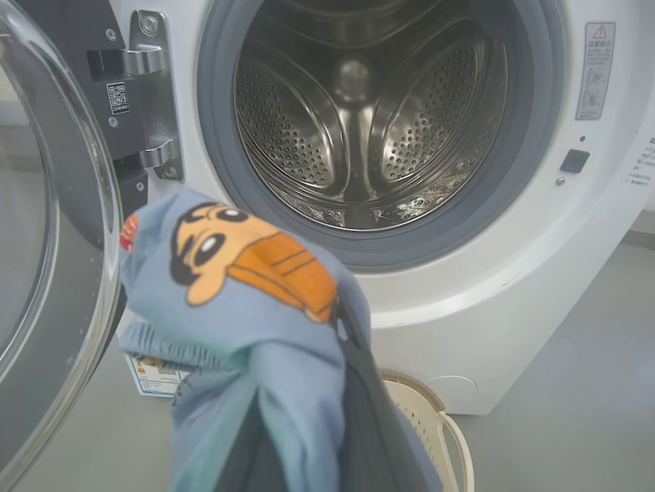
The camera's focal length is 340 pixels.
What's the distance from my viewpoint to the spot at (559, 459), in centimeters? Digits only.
53.1
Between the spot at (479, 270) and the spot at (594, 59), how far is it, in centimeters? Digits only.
23.8
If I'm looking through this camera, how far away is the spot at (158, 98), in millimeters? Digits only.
276
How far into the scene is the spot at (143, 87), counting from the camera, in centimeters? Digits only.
25.8
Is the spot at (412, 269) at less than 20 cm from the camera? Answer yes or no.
no
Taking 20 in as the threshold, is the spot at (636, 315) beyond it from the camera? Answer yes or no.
yes
